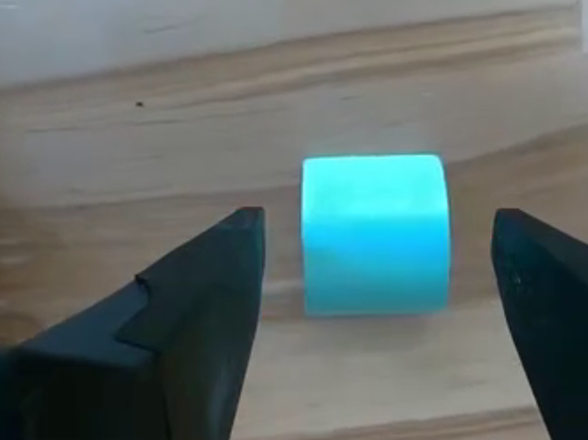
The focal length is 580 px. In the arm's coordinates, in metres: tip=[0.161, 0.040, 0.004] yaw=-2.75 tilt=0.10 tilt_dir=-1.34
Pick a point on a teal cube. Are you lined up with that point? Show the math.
Teal cube: at (373, 234)
Where the gripper would land: (390, 236)
Error right in the image ≈ -0.003 m
Error up in the image ≈ 0.000 m
Image right, in the arm's axes = (cos(yaw), sin(yaw)) = (cos(-2.75), sin(-2.75)) = (-0.924, -0.382)
Image up, in the arm's axes = (-sin(yaw), cos(yaw)) = (0.382, -0.924)
Move = error right · image right + error up · image up = -0.003 · (-0.924, -0.382) + 0.000 · (0.382, -0.924) = (0.003, 0.001) m
Target = tip + move = (0.161, 0.040) + (0.003, 0.001) = (0.164, 0.041) m
Distance to move = √(0.003² + 0.001²) = 0.003 m
Lined up (within 0.02 m)? 0.003 < 0.02, so yes
